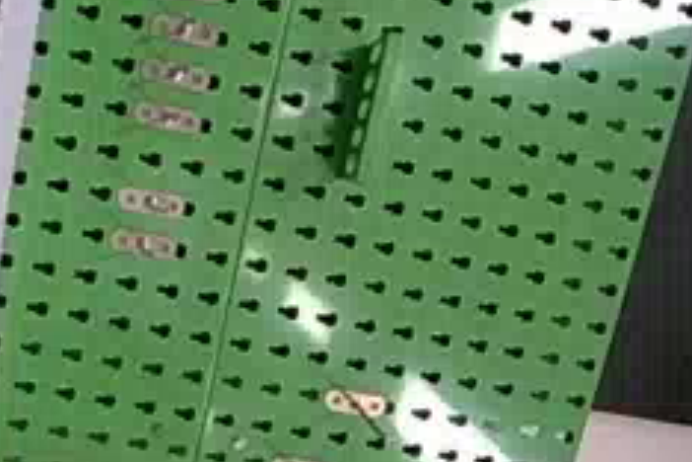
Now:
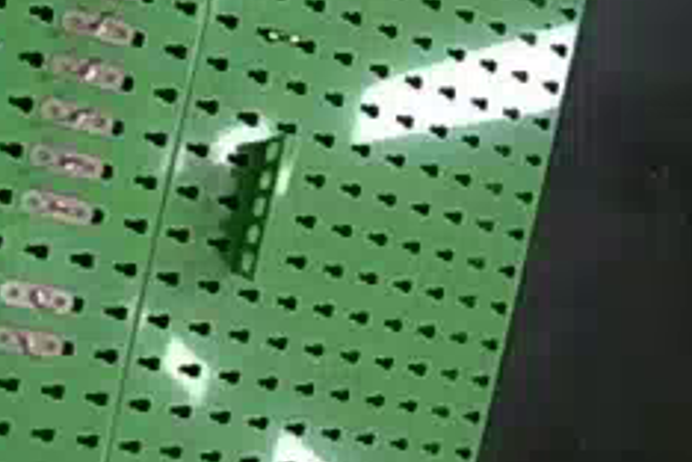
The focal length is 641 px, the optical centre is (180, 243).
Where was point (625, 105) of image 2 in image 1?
out of view
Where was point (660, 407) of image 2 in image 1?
out of view
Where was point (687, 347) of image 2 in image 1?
out of view
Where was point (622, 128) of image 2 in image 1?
out of view
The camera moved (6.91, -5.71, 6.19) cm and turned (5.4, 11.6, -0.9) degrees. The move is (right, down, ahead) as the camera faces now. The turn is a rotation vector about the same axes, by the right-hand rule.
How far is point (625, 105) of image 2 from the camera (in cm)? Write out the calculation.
Same point in image 1: out of view, so can't triangulate
Depth ≈ 130.8 cm
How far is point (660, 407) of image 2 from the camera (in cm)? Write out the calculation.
Same point in image 1: out of view, so can't triangulate
Depth ≈ 142.5 cm
